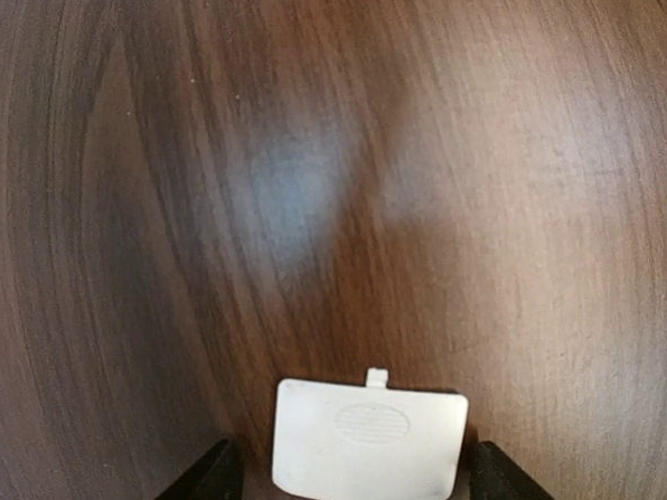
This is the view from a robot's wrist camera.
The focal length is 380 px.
How distant is the surface at <457, 359> from the surface at <359, 98> in centimeters? Round it.

Roughly 7 cm.

What's the spatial distance between the surface at <334, 384> and the surface at <255, 496> in centimeters? Round it.

Roughly 5 cm.

How far do you reckon the surface at <200, 214> is from the surface at <313, 356> in centimeters? Round it.

Roughly 5 cm.

Determine whether the surface at <334, 384> is located at a distance greater than 22 cm from the camera. Yes or no?

No.

What distance separates the surface at <457, 359> from the camera in centimeters? Round it.

Roughly 9 cm.

Camera distance of the surface at <313, 356> in centimeters? Round it.

Roughly 9 cm.

